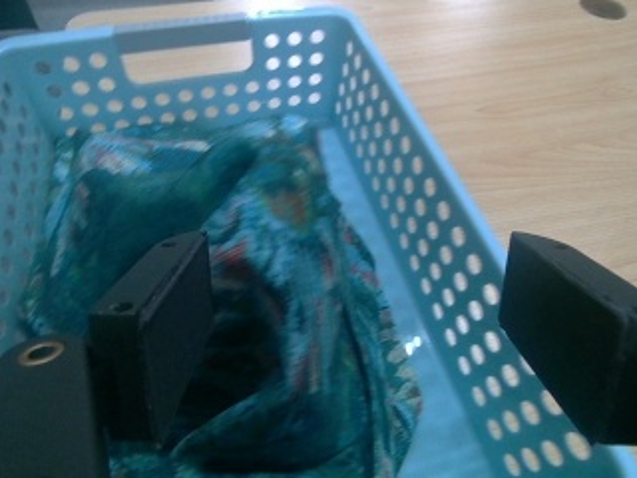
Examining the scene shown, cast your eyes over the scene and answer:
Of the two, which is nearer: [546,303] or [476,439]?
[546,303]

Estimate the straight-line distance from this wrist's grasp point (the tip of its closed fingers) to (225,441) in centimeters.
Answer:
5.9

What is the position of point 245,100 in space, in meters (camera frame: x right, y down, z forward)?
(-0.051, -0.097, 0.302)

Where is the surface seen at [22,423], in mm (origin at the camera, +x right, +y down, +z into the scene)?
(-35, 22, 51)

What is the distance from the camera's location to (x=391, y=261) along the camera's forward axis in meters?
0.261

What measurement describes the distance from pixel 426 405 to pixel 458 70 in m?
0.297

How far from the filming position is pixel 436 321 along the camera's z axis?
0.226m

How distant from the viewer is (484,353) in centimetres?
19.0

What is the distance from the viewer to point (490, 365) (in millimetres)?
188

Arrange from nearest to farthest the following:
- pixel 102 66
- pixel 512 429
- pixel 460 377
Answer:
pixel 512 429, pixel 460 377, pixel 102 66

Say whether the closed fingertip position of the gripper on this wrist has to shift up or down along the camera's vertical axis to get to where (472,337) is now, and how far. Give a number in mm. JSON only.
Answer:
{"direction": "down", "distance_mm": 38}

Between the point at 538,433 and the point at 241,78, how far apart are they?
0.258 metres

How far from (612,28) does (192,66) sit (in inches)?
16.77

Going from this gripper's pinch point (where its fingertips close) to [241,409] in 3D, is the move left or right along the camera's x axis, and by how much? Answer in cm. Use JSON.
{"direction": "left", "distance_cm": 2.9}

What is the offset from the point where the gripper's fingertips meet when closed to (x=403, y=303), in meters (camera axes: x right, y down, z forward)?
(0.039, 0.029, 0.134)

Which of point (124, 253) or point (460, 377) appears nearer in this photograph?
point (124, 253)

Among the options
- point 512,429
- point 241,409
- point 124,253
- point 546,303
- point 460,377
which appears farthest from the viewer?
point 460,377

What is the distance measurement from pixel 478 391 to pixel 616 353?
0.147m

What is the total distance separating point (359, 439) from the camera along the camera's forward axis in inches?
6.24

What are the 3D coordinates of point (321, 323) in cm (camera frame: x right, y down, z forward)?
(0.1, 2.2, 11.1)

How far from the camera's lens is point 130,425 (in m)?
0.067

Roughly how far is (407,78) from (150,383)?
1.190 ft

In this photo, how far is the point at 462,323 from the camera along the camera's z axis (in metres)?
0.204

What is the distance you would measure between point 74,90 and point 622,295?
29.2 cm

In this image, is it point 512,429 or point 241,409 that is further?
point 512,429

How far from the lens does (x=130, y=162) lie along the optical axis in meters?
0.149

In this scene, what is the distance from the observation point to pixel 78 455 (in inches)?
1.85
